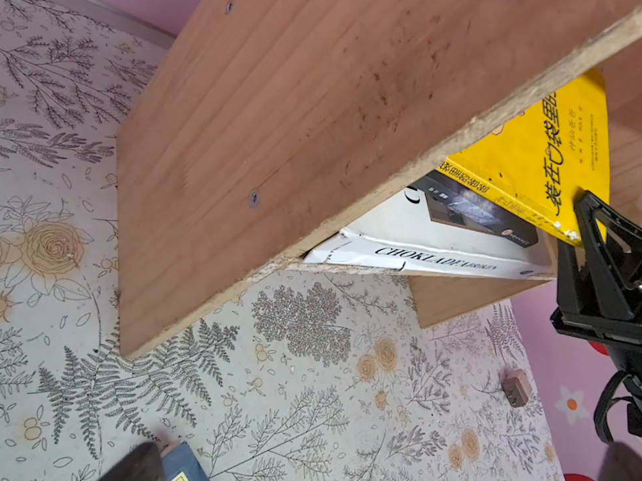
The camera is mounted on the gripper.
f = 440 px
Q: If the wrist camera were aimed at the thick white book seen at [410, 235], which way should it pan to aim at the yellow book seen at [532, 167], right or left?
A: right
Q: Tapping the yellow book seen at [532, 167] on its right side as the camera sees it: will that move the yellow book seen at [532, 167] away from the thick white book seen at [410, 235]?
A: no
